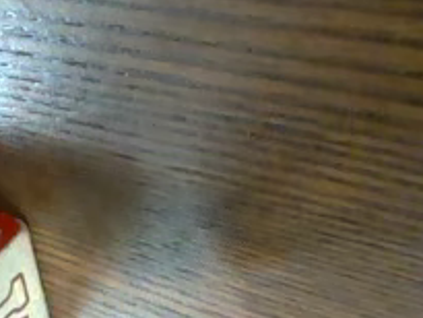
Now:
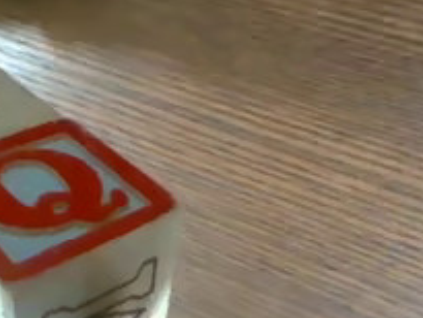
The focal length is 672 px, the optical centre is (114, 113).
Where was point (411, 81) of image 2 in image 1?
[42, 164]
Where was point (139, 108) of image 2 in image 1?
out of view
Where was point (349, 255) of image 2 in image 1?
out of view
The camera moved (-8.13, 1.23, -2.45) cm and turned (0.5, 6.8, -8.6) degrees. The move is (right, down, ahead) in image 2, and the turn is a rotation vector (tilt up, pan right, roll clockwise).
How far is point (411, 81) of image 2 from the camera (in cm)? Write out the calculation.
Match in image 1: (42, 164)
Lens distortion: small
With the camera's turn undone = (42, 164) rotated by (-0.5, -6.8, 8.6) degrees = (-47, 153)
Disparity in x = -47 − 411 = -458 px
Pixels from centre = -47 − 114 = -161 px
Depth = (focal length × move right − pixels from centre × move ahead) / disparity = (672 × (-8.13) − (-161) × (-2.45)) / (-458) = (-5463.36 − 394.45) / (-458) = -5857.81 / (-458) = 12.8 cm
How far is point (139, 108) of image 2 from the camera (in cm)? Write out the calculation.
Match in image 1: out of view, so can't triangulate
Estimated depth ≈ 16.3 cm
